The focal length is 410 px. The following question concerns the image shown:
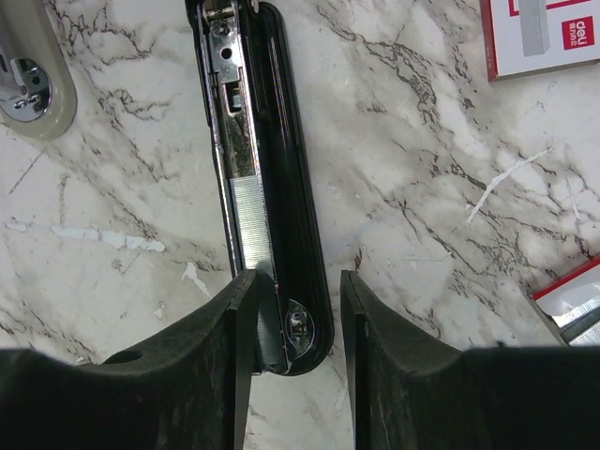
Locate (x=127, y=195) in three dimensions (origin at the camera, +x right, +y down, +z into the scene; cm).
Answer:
(-8.1, -1.4, 19.4)

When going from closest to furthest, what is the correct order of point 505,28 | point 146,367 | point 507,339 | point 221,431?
point 146,367 < point 221,431 < point 505,28 < point 507,339

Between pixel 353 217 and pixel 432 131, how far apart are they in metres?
0.05

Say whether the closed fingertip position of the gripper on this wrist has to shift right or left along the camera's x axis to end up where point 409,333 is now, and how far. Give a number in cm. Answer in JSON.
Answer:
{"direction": "right", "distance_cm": 2.3}

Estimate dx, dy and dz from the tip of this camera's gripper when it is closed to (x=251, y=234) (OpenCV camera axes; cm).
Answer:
(-1.9, -1.6, 0.8)

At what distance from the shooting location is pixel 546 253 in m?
0.16

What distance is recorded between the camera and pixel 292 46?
17.0cm

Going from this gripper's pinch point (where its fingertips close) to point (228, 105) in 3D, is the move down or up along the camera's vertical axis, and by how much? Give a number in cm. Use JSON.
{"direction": "up", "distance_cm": 6.4}

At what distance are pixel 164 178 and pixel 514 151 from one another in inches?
5.94

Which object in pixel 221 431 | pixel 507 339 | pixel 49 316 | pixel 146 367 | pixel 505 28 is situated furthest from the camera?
pixel 49 316

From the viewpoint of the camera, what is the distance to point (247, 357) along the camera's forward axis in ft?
0.38

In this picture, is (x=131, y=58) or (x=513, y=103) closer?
(x=513, y=103)

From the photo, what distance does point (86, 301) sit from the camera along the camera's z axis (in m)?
0.21

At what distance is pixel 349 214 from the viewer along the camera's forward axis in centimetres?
17.4

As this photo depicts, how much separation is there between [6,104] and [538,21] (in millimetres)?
225

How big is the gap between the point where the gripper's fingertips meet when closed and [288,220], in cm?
2.6

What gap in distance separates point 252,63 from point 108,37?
0.269 ft

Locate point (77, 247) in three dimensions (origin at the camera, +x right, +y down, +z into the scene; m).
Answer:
(-0.110, 0.011, 0.203)

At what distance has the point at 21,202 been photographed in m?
0.21

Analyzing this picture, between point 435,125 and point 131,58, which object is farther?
point 131,58

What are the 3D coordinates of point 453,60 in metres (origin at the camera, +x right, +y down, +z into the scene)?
(0.061, -0.065, 0.158)

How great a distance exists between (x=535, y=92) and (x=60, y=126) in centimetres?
20.6

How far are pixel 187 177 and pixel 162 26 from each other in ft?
0.22

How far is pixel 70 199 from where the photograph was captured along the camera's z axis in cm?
20.1

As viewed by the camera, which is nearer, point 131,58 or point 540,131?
point 540,131

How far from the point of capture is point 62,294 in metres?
0.21

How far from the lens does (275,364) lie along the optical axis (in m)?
0.16
